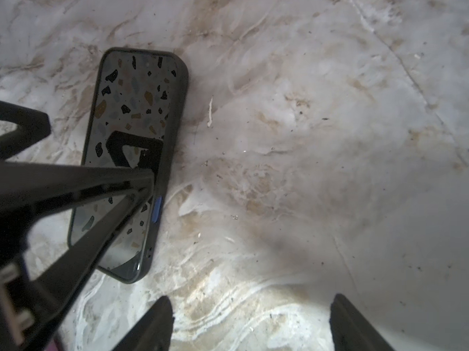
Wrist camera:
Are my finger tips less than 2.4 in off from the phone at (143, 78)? no
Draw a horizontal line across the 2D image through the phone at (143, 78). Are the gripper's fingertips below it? Yes.
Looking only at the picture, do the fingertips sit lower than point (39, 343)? No.
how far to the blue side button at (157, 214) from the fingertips The blue side button at (157, 214) is 4 in away.
